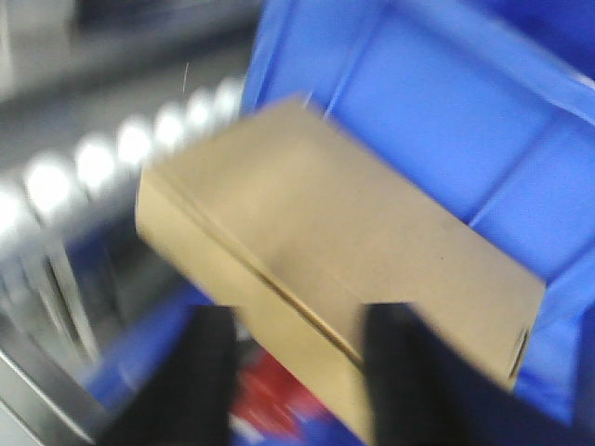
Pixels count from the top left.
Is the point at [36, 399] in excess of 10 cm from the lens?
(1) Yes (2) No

1

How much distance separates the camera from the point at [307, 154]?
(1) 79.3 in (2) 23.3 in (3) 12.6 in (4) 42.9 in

3

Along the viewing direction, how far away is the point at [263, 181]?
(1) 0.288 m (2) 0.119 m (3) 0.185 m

1

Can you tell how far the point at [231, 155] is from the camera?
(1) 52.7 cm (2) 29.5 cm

2

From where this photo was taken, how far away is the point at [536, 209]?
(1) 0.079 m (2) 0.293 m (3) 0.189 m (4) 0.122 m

2

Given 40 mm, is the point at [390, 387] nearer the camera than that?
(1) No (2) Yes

1

